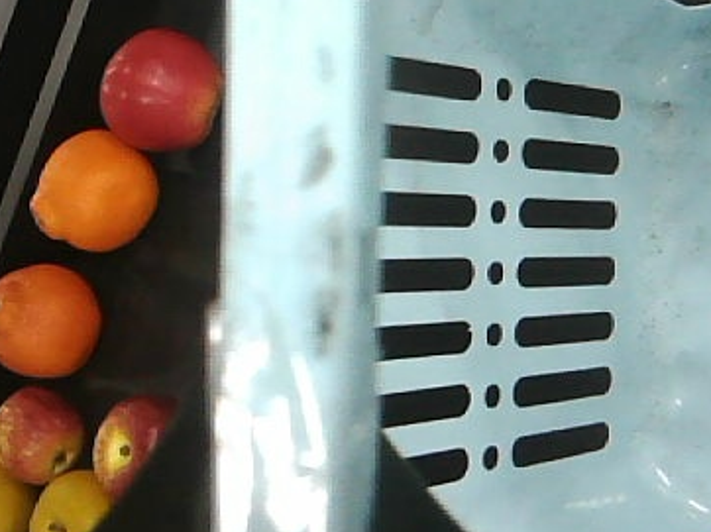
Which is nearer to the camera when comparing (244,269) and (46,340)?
(244,269)

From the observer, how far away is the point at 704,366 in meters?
0.31

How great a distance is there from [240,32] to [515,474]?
0.23m

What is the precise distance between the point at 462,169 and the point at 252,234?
18.7 centimetres

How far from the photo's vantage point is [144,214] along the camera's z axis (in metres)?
0.74

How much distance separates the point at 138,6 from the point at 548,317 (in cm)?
61.4

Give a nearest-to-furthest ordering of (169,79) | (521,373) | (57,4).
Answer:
(521,373) → (169,79) → (57,4)

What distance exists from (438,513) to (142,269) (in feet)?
2.30

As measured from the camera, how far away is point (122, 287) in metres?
0.78

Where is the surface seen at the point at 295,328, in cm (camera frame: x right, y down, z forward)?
(-0.5, 0.5, 7.5)

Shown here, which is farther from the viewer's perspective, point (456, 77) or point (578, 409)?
point (578, 409)

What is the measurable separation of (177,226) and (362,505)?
0.69 m

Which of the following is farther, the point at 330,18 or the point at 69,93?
the point at 69,93

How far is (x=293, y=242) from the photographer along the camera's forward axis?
0.248 ft

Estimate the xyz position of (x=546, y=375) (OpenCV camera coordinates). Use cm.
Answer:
(5.4, 3.1, 28.8)

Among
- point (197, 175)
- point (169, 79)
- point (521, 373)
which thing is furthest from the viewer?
point (197, 175)

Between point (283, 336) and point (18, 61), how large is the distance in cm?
83.9

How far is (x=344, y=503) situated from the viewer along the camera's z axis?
0.263 ft

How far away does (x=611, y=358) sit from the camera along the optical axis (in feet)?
1.00

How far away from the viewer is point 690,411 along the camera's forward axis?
1.012ft

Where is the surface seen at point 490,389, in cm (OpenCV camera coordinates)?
(3.7, 3.4, 27.8)

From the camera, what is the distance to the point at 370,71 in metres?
0.08

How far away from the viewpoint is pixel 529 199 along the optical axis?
0.28 m
